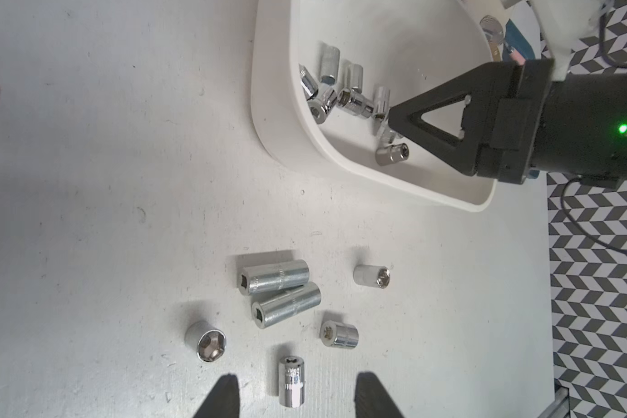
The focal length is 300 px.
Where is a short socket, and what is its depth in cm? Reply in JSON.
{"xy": [370, 276], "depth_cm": 25.1}
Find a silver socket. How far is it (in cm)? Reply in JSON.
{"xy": [264, 278], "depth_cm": 19.3}
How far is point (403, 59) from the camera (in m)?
0.320
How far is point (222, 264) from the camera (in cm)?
19.3
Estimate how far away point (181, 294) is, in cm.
17.6
